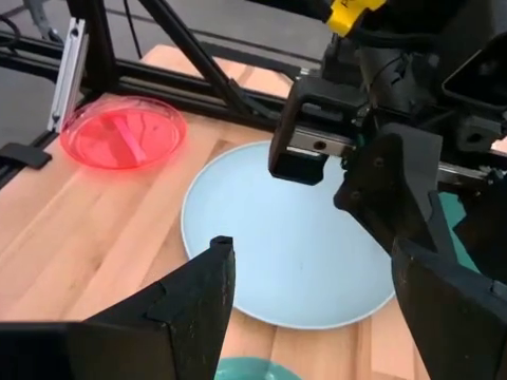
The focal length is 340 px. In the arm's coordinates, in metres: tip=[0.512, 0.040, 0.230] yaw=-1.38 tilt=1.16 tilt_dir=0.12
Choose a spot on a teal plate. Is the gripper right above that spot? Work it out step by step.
Teal plate: at (238, 364)
Where the gripper would land: below the image
Offset right in the image ≈ -0.016 m
Offset up in the image ≈ 0.041 m
Image right, in the arm's axes = (cos(yaw), sin(yaw)) = (cos(-1.38), sin(-1.38)) = (0.190, -0.982)
Image up, in the arm's axes = (-sin(yaw), cos(yaw)) = (0.982, 0.190)
Move = offset right × image right + offset up × image up = -0.016 × (0.190, -0.982) + 0.041 × (0.982, 0.190) = (0.037, 0.024) m
Target = tip + move = (0.512, 0.040) + (0.037, 0.024) = (0.549, 0.064) m
Length of the move = √(0.037² + 0.024²) = 0.044 m
Lined up (within 0.02 m)? 0.044 ≥ 0.02, so no
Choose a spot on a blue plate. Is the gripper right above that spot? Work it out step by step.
Blue plate: at (315, 284)
Where the gripper would land: below the image
Offset right in the image ≈ 0.055 m
Offset up in the image ≈ 0.122 m
Image right, in the arm's axes = (cos(yaw), sin(yaw)) = (cos(-1.38), sin(-1.38)) = (0.190, -0.982)
Image up, in the arm's axes = (-sin(yaw), cos(yaw)) = (0.982, 0.190)
Move = offset right × image right + offset up × image up = 0.055 × (0.190, -0.982) + 0.122 × (0.982, 0.190) = (0.130, -0.031) m
Target = tip + move = (0.512, 0.040) + (0.130, -0.031) = (0.642, 0.009) m
Length of the move = √(0.130² + (-0.031)²) = 0.134 m
Lined up (within 0.02 m)? 0.134 ≥ 0.02, so no
